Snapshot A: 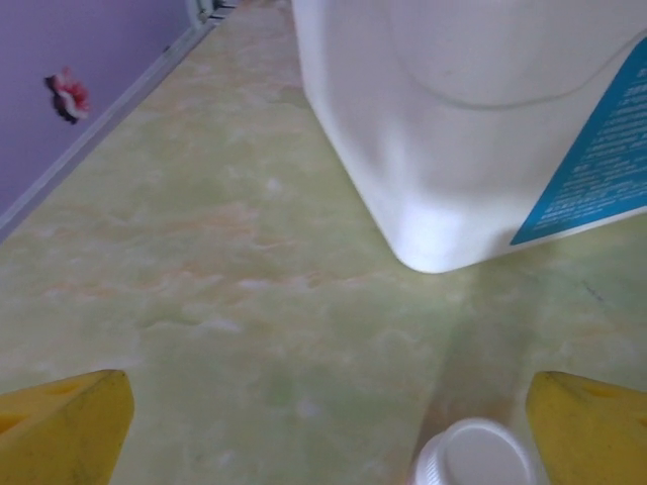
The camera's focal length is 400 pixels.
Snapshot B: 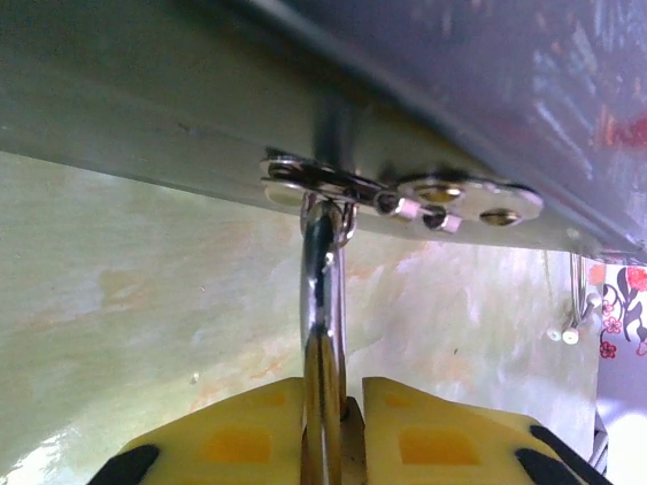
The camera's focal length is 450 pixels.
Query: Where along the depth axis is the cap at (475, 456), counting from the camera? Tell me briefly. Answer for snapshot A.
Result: Its depth is about 102mm.
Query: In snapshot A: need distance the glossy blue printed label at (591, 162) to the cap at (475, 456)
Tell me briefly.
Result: Looks like 117mm.
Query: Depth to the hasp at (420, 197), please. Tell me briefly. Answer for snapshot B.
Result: Estimated at 64mm.
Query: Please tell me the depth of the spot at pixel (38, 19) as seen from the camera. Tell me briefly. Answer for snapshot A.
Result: I'd say 292mm.
